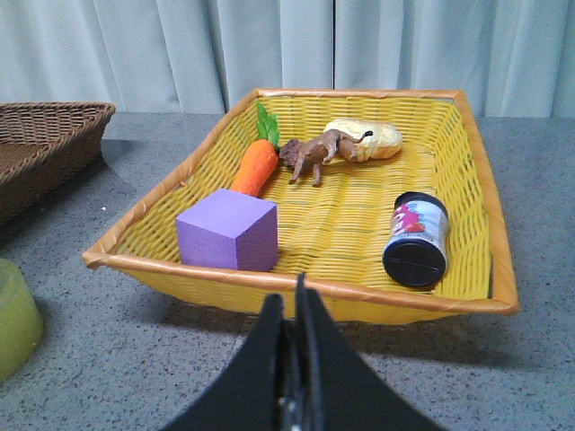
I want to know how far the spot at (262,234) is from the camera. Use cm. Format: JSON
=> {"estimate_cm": 35.7}
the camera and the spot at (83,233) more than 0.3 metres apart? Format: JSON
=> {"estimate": true}
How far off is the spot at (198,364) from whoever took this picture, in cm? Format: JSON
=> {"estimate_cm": 31.6}
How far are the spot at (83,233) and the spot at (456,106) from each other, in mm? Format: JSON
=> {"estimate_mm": 450}
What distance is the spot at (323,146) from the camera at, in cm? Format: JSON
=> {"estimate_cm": 50.2}
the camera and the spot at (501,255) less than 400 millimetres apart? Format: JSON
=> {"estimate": true}
